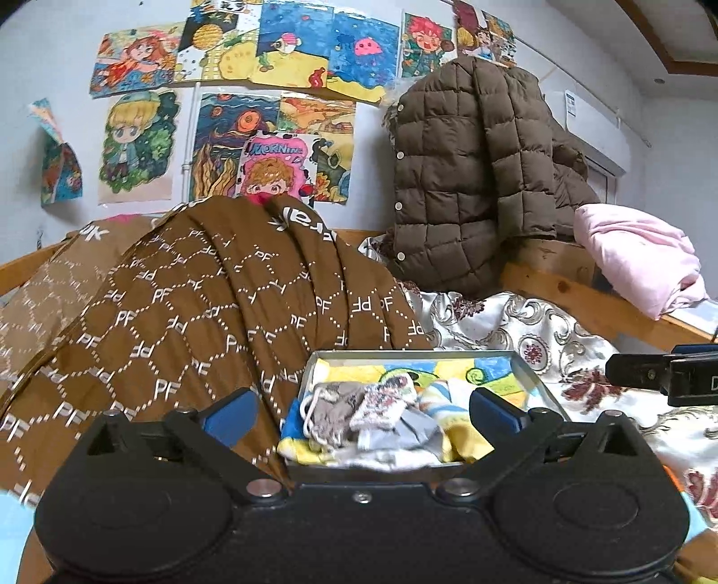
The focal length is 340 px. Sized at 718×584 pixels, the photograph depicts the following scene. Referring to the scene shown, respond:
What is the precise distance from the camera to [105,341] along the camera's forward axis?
37.8 centimetres

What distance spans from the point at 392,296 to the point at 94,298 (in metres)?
0.532

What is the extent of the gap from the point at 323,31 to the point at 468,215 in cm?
83.0

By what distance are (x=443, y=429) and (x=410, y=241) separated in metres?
0.593

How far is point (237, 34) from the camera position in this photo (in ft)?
2.488

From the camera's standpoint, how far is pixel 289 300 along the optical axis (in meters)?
0.566

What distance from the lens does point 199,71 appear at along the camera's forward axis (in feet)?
2.503

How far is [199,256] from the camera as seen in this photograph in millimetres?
567

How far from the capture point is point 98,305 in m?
0.417

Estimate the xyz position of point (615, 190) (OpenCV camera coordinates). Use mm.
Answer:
(1740, -846, 1755)

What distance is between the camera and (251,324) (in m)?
0.481

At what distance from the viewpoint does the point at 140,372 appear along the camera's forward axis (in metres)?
0.365

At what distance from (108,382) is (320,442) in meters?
0.281

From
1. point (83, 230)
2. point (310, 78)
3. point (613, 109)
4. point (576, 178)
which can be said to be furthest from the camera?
point (613, 109)

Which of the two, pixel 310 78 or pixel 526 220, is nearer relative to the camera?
pixel 526 220

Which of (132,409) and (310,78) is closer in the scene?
(132,409)

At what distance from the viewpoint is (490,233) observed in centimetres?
73.8

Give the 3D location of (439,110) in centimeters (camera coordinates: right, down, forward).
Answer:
(19.0, -51.1, 73.5)

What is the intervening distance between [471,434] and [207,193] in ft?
3.209

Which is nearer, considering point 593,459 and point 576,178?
point 593,459

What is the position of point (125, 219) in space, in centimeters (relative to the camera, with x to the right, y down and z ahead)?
(-66.5, -25.9, 74.1)

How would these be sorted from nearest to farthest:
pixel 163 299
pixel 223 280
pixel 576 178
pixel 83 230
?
pixel 163 299, pixel 223 280, pixel 83 230, pixel 576 178

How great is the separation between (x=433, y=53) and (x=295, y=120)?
25.16 inches
